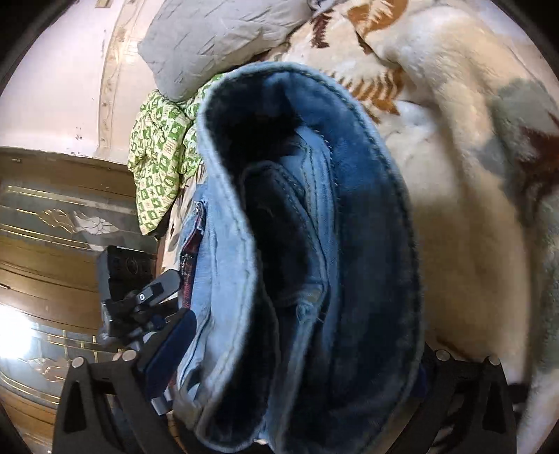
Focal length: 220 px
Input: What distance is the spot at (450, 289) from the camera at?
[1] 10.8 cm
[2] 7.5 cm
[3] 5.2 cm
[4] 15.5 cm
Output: 2
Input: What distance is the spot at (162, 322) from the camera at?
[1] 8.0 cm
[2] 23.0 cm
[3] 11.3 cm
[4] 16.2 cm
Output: 2
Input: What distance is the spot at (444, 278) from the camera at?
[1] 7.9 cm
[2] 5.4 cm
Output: 1
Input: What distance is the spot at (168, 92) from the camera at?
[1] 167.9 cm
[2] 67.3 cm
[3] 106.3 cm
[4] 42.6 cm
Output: 4
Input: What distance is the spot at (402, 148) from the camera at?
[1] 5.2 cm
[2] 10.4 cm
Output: 2
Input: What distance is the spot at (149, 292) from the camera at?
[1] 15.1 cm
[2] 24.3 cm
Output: 1
